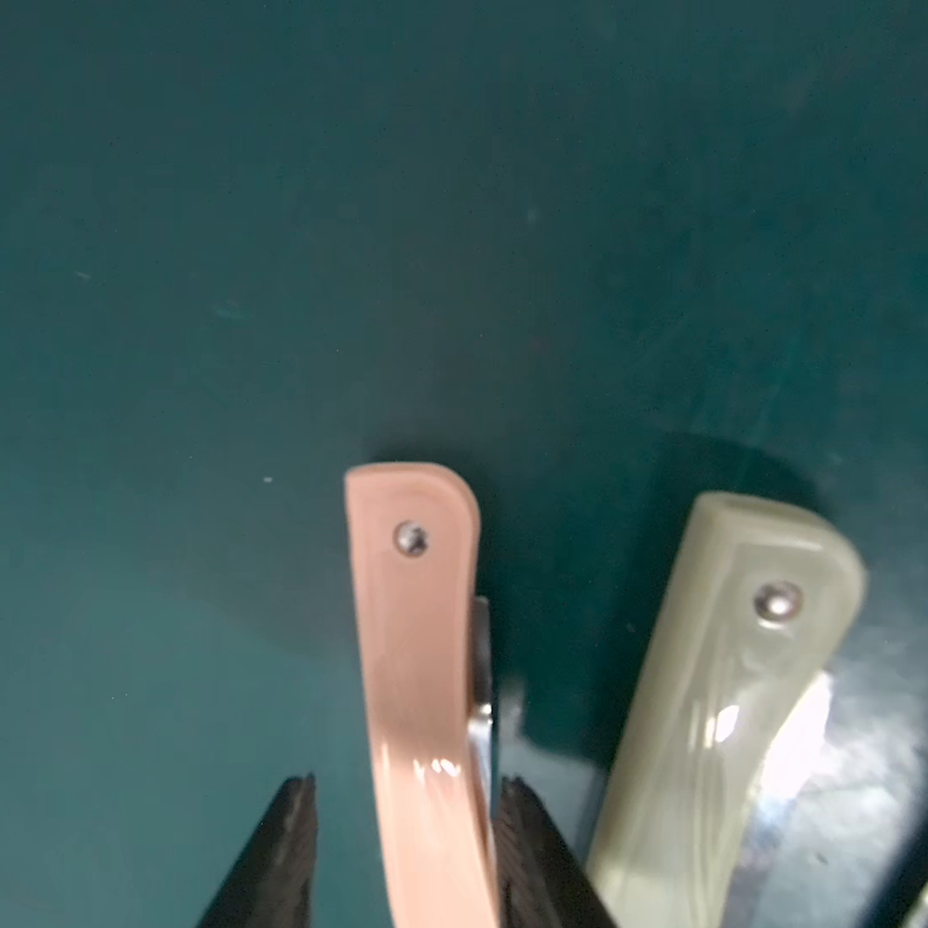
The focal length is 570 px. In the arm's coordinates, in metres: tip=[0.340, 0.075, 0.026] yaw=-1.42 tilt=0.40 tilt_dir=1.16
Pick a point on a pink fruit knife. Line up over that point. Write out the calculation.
Pink fruit knife: at (426, 753)
Going straight down, the gripper lands at: (422, 797)
Gap right in the image ≈ 0.000 m
Gap up in the image ≈ 0.008 m
Image right, in the arm's axes = (cos(yaw), sin(yaw)) = (cos(-1.42), sin(-1.42)) = (0.150, -0.989)
Image up, in the arm's axes = (-sin(yaw), cos(yaw)) = (0.989, 0.150)
Move = gap right × image right + gap up × image up = 0.000 × (0.150, -0.989) + 0.008 × (0.989, 0.150) = (0.008, 0.001) m
New position = tip + move = (0.340, 0.075) + (0.008, 0.001) = (0.348, 0.076) m
Length of the move = √(0.008² + 0.001²) = 0.008 m
Already lined up (within 0.02 m)? 0.008 < 0.02, so yes
